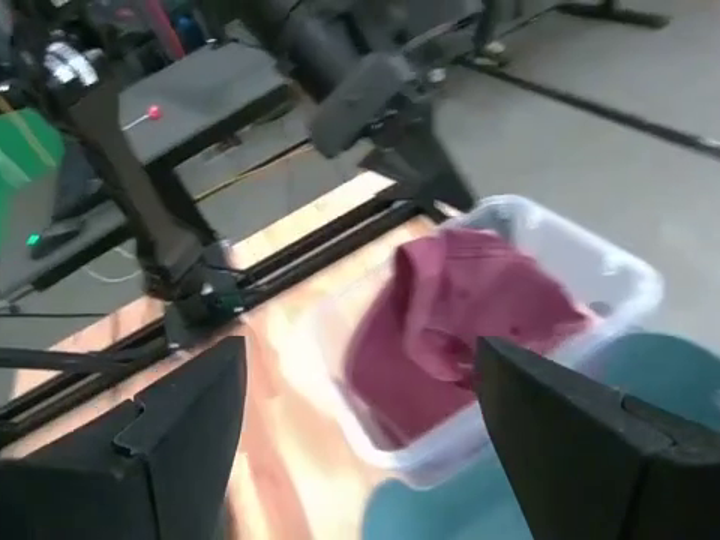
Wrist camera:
<question>is the maroon hat left or right of the teal bin at (665, 369) in this picture?</question>
<answer>left</answer>
<question>Would a 20 cm forward shift leave the gripper's fingertips beyond the maroon hat?</question>
<answer>no</answer>
